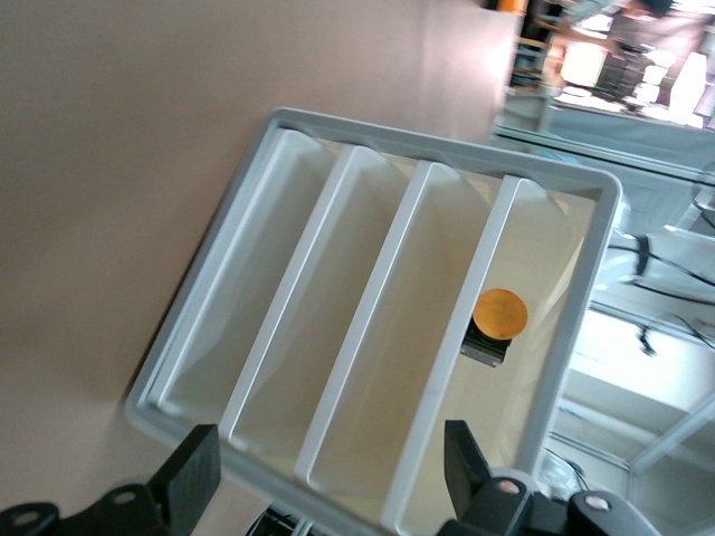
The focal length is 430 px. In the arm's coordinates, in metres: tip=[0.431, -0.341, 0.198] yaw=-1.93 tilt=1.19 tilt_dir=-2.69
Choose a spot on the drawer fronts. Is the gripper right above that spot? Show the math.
Drawer fronts: at (369, 335)
Where the gripper would land: (9, 266)
Error right in the image ≈ 0.113 m
Error up in the image ≈ -0.097 m
Image right, in the arm's axes = (cos(yaw), sin(yaw)) = (cos(-1.93), sin(-1.93)) = (-0.352, -0.936)
Image up, in the arm's axes = (-sin(yaw), cos(yaw)) = (0.936, -0.352)
Move = error right × image right + error up × image up = 0.113 × (-0.352, -0.936) + (-0.097) × (0.936, -0.352) = (-0.131, -0.072) m
Target = tip + move = (0.431, -0.341) + (-0.131, -0.072) = (0.300, -0.413) m
Distance to move = √((-0.131)² + (-0.072)²) = 0.149 m
Lined up (within 0.02 m)? 0.149 ≥ 0.02, so no
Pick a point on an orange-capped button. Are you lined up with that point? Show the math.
Orange-capped button: at (498, 318)
Where the gripper would land: (9, 266)
Error right in the image ≈ 0.158 m
Error up in the image ≈ -0.082 m
Image right, in the arm's axes = (cos(yaw), sin(yaw)) = (cos(-1.93), sin(-1.93)) = (-0.352, -0.936)
Image up, in the arm's axes = (-sin(yaw), cos(yaw)) = (0.936, -0.352)
Move = error right × image right + error up × image up = 0.158 × (-0.352, -0.936) + (-0.082) × (0.936, -0.352) = (-0.132, -0.119) m
Target = tip + move = (0.431, -0.341) + (-0.132, -0.119) = (0.299, -0.460) m
Distance to move = √((-0.132)² + (-0.119)²) = 0.178 m
Lined up (within 0.02 m)? 0.178 ≥ 0.02, so no
